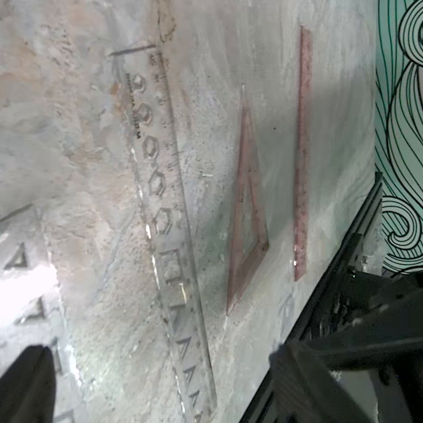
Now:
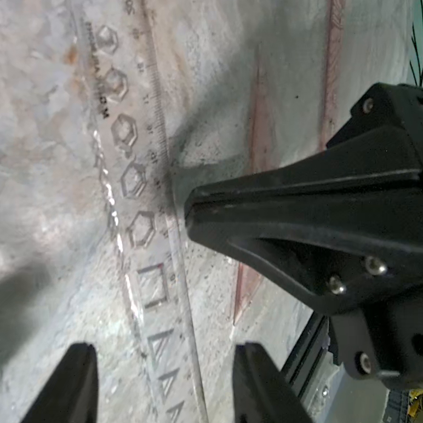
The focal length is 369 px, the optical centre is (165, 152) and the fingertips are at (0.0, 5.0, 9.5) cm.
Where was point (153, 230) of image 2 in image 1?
[170, 223]
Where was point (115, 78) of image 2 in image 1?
[144, 110]
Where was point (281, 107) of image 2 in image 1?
[262, 136]
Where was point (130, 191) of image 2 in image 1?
[154, 191]
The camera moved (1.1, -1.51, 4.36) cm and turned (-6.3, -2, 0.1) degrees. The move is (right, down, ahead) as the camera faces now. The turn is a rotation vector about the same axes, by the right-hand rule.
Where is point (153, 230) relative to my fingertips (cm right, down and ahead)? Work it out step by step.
In image 1: (170, 223)
Lens distortion: small
Corrected for the turn = (170, 223) rotated by (6.3, 2, -0.1) degrees = (183, 182)
Disparity in y = 182 - 230 = -48 px
Pixels from centre = 182 - 152 = 30 px
Depth = (focal length * move down - pixels from centre * move ahead) / disparity = (369 * (-1.51) - 30 * 4.36) / (-48) = (-557.19 - 130.8) / (-48) = -687.99 / (-48) = 14.3 cm
Right of the camera ≈ -0.5 cm
Down from the camera ≈ 2.8 cm
From the fingertips = (right, down, depth) - fingertips = (-0.5, 2.8, 14.3) - (0.0, 5.0, 9.5) = (-0.5, -2.2, 4.8) cm
Would closing now pinch that exact spot? no
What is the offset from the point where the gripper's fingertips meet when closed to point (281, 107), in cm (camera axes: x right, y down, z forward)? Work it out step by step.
In image 1: (262, 136)
Lens distortion: small, but non-square pixels can throw off triangulation
Depth ≈ 21.3 cm
Right of the camera ≈ 6.7 cm
Down from the camera ≈ -2.4 cm
From the fingertips = (right, down, depth) - fingertips = (6.7, -2.4, 21.3) - (0.0, 5.0, 9.5) = (6.7, -7.4, 11.8) cm
Would closing now pinch that exact spot? no
